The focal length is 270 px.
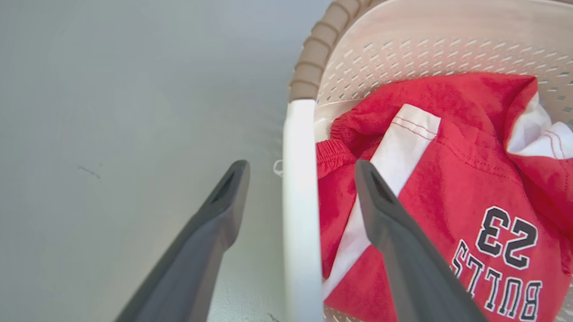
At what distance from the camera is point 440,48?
14.9 centimetres

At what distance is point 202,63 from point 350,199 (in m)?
0.18

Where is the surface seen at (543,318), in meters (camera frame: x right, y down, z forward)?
(0.138, 0.085, 0.132)

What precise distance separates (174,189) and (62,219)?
0.10 metres

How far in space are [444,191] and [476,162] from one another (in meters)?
0.03

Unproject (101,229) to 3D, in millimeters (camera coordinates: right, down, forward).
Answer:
(-156, 58, 225)

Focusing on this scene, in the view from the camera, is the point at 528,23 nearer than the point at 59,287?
Yes

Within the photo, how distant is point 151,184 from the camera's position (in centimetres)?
23.1

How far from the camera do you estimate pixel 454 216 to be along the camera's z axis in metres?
0.15

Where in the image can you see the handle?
[299,222]

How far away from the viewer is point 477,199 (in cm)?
15.3

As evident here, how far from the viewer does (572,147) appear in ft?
0.47

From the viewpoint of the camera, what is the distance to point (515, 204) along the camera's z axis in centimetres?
15.0

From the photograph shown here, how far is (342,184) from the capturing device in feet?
0.56

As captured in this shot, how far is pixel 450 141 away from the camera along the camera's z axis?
0.512 feet

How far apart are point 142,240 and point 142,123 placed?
0.10 metres

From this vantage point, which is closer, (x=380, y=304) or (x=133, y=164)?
(x=380, y=304)
